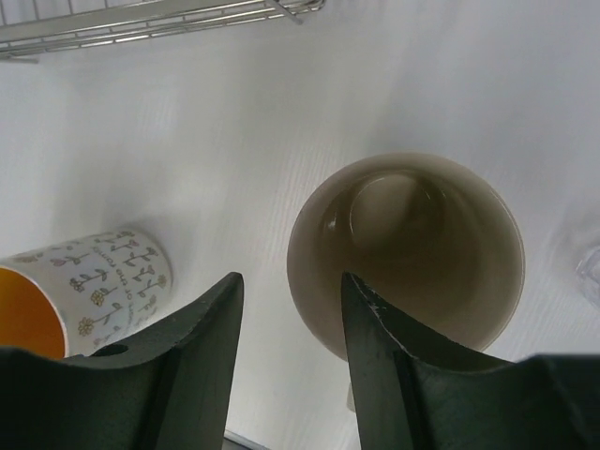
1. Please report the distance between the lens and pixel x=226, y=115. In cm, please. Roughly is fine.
Measured from the camera, pixel x=226, y=115 is 29 cm away.
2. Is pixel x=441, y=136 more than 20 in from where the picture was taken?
No.
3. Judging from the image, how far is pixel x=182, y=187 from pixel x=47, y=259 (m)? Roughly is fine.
The Euclidean distance from pixel x=182, y=187 to pixel x=47, y=259 measures 0.11 m.
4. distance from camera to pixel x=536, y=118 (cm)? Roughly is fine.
In camera coordinates, pixel x=536, y=118 has a depth of 24 cm.
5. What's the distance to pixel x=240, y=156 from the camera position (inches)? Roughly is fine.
The range from the camera to pixel x=240, y=156 is 12 in.
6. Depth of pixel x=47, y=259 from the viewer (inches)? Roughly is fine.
The camera is separated from pixel x=47, y=259 by 9 in.
